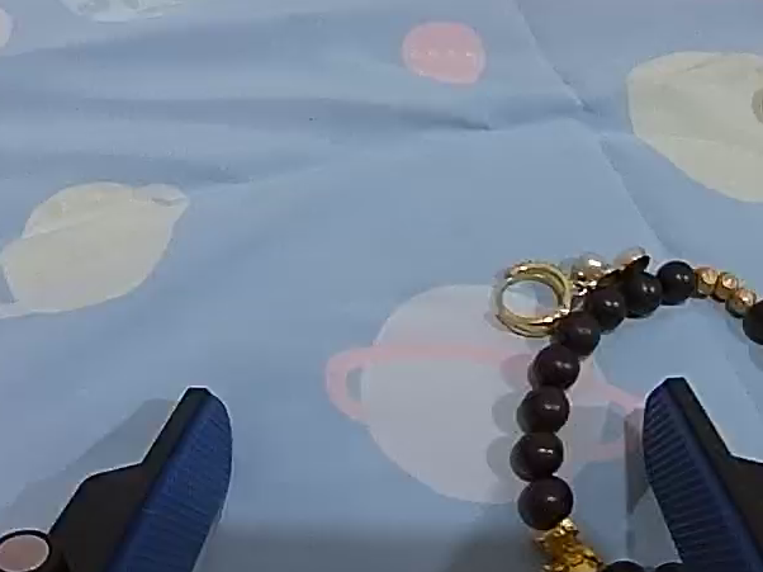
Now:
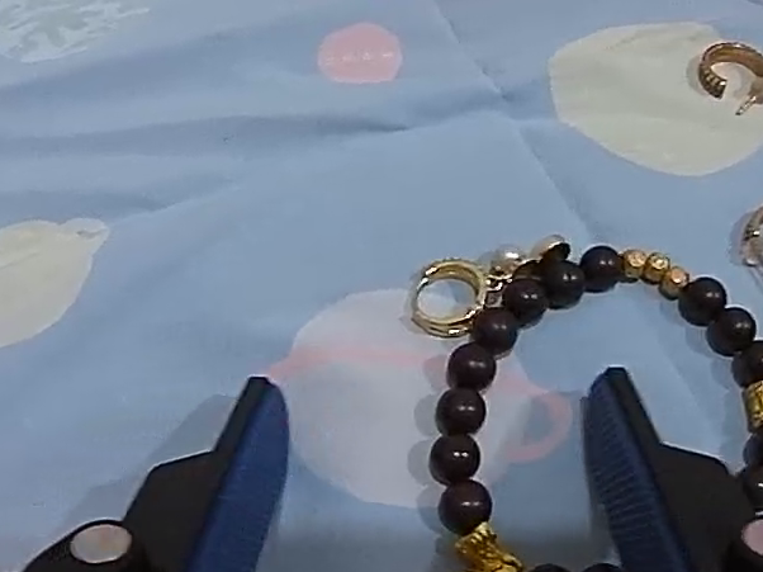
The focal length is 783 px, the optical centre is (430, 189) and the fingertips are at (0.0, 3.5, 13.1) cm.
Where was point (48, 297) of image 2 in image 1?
[123, 262]
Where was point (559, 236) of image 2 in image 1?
[641, 249]
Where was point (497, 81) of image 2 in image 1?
[577, 92]
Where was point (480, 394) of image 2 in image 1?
[564, 394]
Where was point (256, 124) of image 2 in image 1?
[339, 108]
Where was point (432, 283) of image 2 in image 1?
[517, 283]
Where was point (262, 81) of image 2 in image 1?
[346, 67]
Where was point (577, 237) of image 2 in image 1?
[654, 251]
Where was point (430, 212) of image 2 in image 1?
[511, 213]
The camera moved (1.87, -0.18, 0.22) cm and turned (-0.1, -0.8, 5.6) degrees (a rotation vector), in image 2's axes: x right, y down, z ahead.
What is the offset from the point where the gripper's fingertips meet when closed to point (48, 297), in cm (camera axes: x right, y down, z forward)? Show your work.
Same point in image 1: (123, 262)
Lens distortion: too large to triangulate
Depth by eye: about 13.7 cm
Right of the camera: about -7.4 cm
Down from the camera: about 2.1 cm
From the fingertips = (right, down, depth) - fingertips = (-7.4, 2.1, 13.7) - (0.0, 3.5, 13.1) = (-7.4, -1.4, 0.6) cm
Between the fingers? no
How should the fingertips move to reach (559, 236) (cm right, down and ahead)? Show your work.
Same point in image 1: (641, 249)
Lens distortion: small
Without the rotation = (641, 249) rotated by (0.1, 0.8, -5.6) degrees = (658, 226)
Shift in x = 658 - 559 = 99 px
Pixels from centre = 658 - 430 = 228 px
Depth = (focal length * move right - pixels from centre * move ahead) / shift = (783 * 1.87 - 228 * 0.22) / 99 = (1464.21 - 50.16) / 99 = 1414.05 / 99 = 14.3 cm
Right of the camera = (x - centre x) * depth / focal length = (559 - 430) * 14.3 / 783 = 2.4 cm
Down from the camera = (y - centre y) * depth / focal length = (236 - 189) * 14.3 / 783 = 0.9 cm
From the fingertips = (right, down, depth) - fingertips = (2.4, 0.9, 14.3) - (0.0, 3.5, 13.1) = (2.4, -2.6, 1.2) cm
Between the fingers? no
